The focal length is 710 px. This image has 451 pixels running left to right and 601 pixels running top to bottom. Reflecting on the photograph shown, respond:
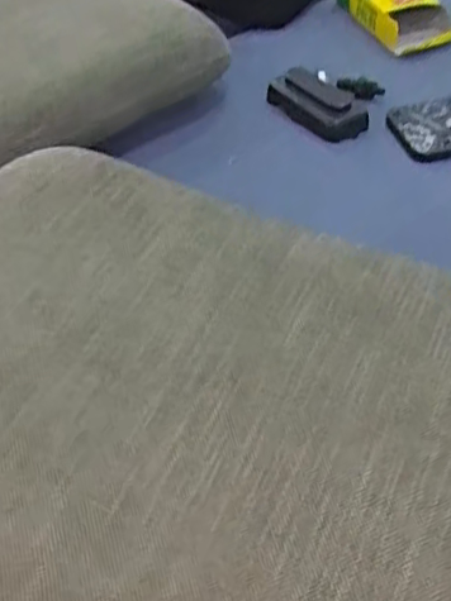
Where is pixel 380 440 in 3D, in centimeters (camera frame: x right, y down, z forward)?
(8.3, 7.5, 37.5)

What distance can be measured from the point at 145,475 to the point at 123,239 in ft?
0.548

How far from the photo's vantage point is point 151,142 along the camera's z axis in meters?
0.678

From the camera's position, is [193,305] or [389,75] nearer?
[193,305]

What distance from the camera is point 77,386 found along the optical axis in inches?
15.43

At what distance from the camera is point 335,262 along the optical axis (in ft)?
1.533

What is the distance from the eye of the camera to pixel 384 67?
0.779 m

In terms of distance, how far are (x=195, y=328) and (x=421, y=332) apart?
0.444ft

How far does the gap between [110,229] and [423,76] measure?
17.60 inches

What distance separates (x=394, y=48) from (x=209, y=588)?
64.4 cm

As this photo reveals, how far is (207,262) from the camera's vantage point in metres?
0.463

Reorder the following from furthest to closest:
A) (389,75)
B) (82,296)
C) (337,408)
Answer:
(389,75)
(82,296)
(337,408)

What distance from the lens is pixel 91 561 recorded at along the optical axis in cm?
33.5

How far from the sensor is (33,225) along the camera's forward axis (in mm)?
463

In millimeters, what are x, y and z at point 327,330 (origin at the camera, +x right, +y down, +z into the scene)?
(61, 18, 425)

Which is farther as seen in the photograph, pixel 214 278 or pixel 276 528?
pixel 214 278

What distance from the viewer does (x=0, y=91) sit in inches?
23.49

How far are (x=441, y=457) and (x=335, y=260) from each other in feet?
0.505

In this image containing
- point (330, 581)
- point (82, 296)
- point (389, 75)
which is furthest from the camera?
point (389, 75)

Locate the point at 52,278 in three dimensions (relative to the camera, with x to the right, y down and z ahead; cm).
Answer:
(-10.5, -1.3, 43.9)

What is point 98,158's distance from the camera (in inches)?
20.46

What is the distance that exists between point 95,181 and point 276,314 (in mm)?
164

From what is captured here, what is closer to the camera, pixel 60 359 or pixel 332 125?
pixel 60 359
